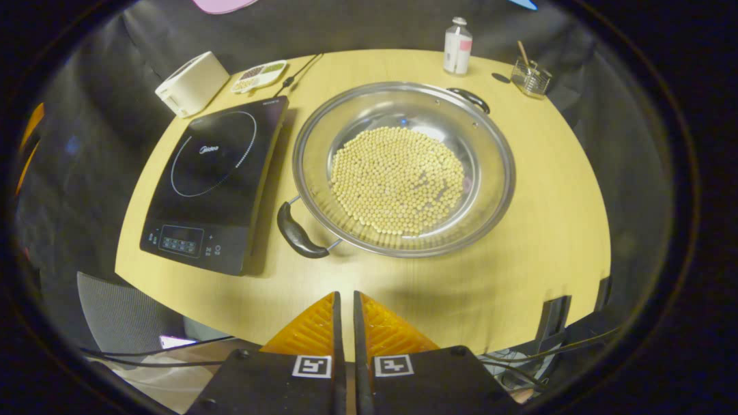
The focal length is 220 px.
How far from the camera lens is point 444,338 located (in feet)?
0.72

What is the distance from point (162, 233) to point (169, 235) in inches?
1.05

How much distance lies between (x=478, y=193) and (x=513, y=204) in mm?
76

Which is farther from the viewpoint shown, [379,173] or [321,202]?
[379,173]

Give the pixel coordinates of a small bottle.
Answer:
(457, 46)

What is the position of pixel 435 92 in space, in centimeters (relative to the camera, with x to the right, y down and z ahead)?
(10.8, -19.9, 28.3)

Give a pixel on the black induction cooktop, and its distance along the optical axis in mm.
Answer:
(212,175), 280 mm

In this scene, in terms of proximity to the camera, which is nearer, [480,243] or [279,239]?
[480,243]

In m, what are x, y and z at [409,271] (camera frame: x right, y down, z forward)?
(0.053, 0.090, 0.261)

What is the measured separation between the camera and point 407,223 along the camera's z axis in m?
0.28

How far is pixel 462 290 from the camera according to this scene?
0.800ft

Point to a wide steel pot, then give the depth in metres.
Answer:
(315,154), 0.299 metres

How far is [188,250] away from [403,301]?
1.029 feet

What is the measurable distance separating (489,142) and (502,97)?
0.904 feet

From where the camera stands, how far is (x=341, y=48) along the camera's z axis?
49.4 cm

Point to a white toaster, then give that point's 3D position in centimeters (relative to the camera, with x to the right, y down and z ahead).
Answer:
[192, 81], at (-48.1, -41.2, 35.7)

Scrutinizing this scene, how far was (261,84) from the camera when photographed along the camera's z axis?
442 millimetres

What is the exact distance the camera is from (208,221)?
0.818 ft

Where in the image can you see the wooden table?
(546, 229)

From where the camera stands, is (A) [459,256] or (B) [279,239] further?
(B) [279,239]

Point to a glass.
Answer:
(530, 75)

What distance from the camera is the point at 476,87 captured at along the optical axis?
398mm

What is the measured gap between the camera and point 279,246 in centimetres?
28.8
